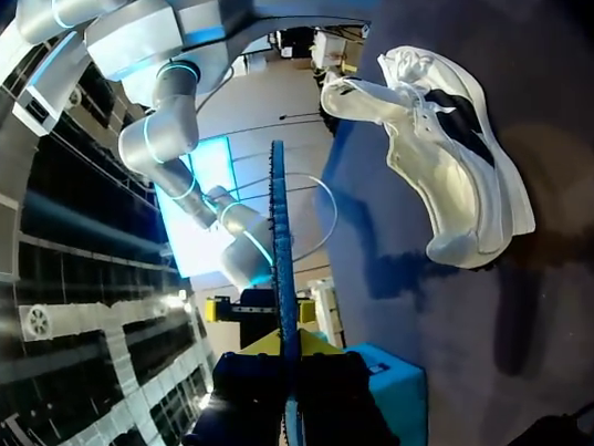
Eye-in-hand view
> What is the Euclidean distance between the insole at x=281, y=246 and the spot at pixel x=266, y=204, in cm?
Estimated: 222.7 centimeters.
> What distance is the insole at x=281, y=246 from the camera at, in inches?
Estimated at 3.9 inches.
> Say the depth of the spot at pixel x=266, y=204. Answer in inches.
90.4 inches or so.
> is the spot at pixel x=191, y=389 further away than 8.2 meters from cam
no
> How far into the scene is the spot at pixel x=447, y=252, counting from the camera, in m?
About 0.157 meters.
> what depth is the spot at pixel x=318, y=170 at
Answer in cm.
It's roughly 242.7 centimeters from the lens.
